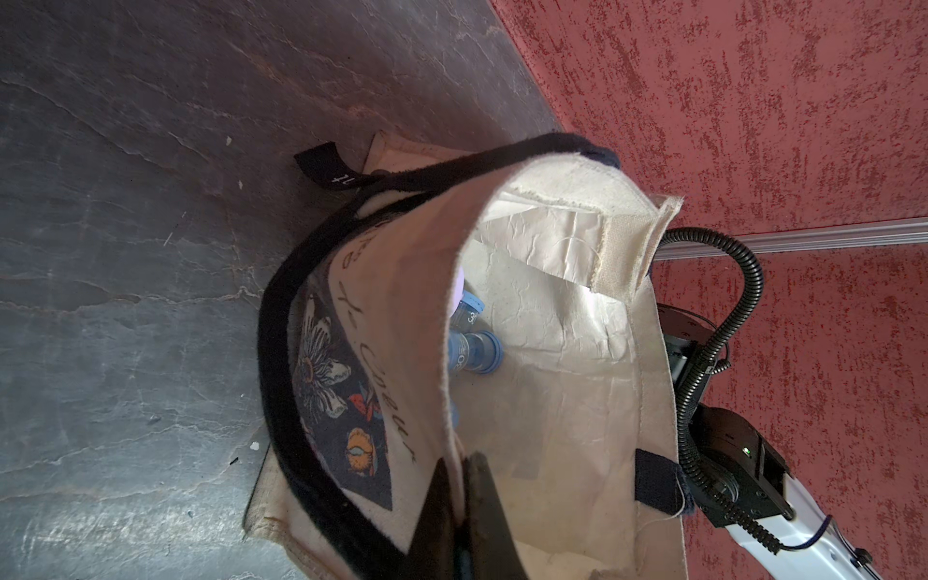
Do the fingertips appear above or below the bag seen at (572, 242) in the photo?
below
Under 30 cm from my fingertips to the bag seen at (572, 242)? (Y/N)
Y
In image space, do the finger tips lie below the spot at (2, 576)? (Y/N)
N
